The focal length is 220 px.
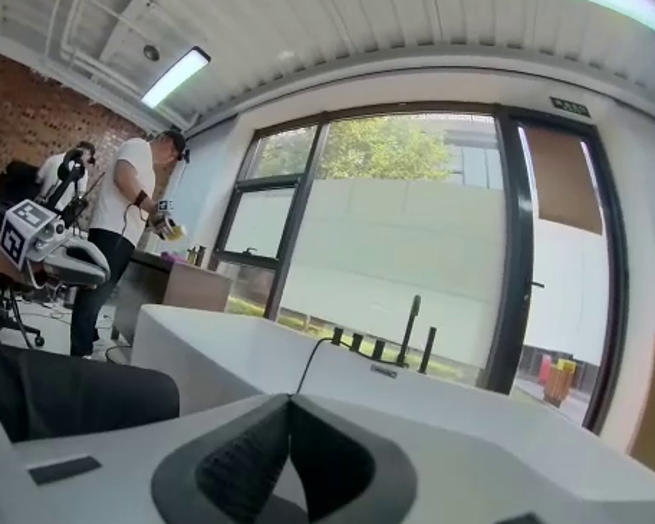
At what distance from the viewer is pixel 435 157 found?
1.598 meters

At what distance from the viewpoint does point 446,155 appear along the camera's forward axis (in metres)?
1.573

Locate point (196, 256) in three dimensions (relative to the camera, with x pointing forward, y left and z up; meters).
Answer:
(1.477, 1.005, 0.064)

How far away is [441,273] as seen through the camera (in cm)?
137.4

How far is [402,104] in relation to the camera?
5.871 ft

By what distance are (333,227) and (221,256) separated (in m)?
1.230

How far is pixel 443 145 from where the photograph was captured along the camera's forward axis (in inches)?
63.07

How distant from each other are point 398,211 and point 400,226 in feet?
0.376

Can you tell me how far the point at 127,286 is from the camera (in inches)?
44.98

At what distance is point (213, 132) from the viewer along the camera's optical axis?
2.438 meters

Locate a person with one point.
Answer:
[128,234]

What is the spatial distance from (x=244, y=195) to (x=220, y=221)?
0.403m

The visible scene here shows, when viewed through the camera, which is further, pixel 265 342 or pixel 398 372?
pixel 265 342

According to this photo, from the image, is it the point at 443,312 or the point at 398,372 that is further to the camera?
the point at 443,312

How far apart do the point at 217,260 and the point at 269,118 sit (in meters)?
1.757

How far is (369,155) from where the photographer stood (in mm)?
1821

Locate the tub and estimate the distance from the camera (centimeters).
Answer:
(242, 348), 96.1 centimeters

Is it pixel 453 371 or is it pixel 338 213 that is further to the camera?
pixel 338 213

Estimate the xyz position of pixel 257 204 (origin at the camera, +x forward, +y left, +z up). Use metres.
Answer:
(2.161, 0.708, 0.614)
